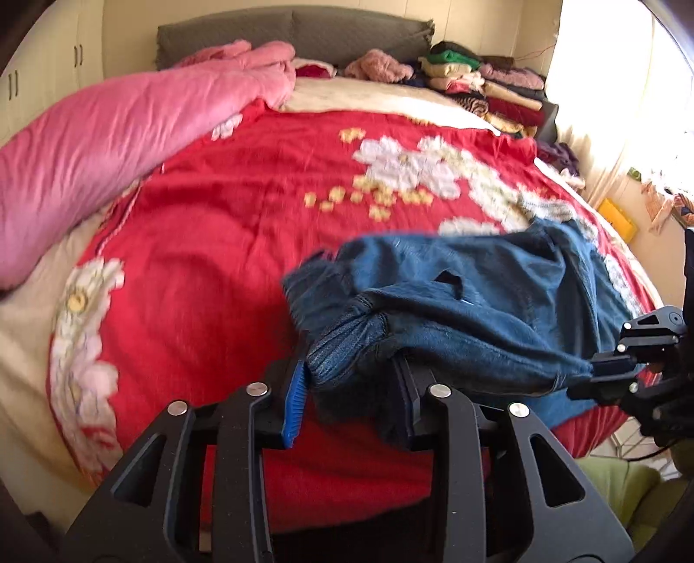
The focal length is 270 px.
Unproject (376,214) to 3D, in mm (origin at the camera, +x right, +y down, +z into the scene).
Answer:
(32, -66, 277)

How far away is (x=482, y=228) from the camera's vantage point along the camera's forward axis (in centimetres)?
28.4

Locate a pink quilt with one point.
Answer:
[108,151]

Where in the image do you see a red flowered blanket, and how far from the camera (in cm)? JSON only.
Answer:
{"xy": [243, 208], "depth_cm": 27.1}

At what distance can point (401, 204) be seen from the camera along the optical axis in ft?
0.965

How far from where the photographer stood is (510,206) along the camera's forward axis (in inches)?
13.47

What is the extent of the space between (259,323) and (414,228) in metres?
0.181

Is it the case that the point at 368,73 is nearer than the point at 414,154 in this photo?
No

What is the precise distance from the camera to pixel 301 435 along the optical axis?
5.12 inches

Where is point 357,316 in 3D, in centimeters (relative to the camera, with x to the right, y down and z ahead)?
(0.5, 1.7, 11.0)

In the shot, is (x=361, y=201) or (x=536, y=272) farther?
(x=361, y=201)

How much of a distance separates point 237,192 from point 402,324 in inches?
9.92

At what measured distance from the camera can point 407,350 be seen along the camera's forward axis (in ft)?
0.323

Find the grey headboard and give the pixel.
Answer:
(303,39)

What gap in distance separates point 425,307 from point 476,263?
0.385ft

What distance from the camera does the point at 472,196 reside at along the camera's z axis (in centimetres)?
33.1

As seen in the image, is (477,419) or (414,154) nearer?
(477,419)

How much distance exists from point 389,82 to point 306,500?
1832 mm

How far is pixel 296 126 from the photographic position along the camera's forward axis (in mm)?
449

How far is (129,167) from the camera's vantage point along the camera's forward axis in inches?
10.92
